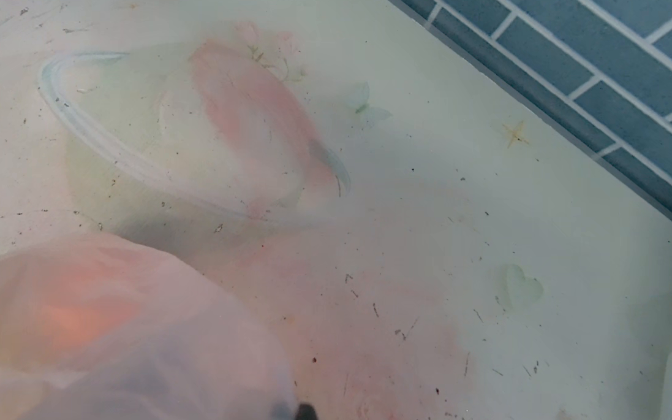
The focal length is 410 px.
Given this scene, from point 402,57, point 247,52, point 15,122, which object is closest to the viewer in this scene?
point 15,122

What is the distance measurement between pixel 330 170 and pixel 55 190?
22.2 centimetres

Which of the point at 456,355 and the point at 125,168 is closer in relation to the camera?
the point at 125,168

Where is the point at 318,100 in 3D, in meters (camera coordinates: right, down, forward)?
(-0.018, -0.094, 0.376)

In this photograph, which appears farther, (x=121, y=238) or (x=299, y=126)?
(x=299, y=126)

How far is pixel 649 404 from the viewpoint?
38.0cm

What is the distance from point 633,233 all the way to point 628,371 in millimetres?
118

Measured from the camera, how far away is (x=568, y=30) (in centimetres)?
37.6

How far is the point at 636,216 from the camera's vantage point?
433mm

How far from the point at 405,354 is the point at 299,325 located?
0.278 feet

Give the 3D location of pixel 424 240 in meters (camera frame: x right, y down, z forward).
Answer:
(0.072, 0.023, 0.365)

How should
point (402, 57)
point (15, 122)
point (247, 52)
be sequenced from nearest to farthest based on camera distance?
point (15, 122) < point (247, 52) < point (402, 57)

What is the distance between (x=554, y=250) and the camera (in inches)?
15.66

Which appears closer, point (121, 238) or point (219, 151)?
point (121, 238)

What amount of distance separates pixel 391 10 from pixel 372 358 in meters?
0.314

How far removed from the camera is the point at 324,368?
1.026 feet

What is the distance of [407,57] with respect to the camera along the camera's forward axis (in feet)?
1.362

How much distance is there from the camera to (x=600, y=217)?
41.8cm

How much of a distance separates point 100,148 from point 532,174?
0.381m

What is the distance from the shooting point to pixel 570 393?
1.188 feet

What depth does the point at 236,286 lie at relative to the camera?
12.24 inches

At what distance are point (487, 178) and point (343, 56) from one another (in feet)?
0.558

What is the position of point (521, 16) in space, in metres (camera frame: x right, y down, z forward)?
(0.163, -0.163, 0.388)
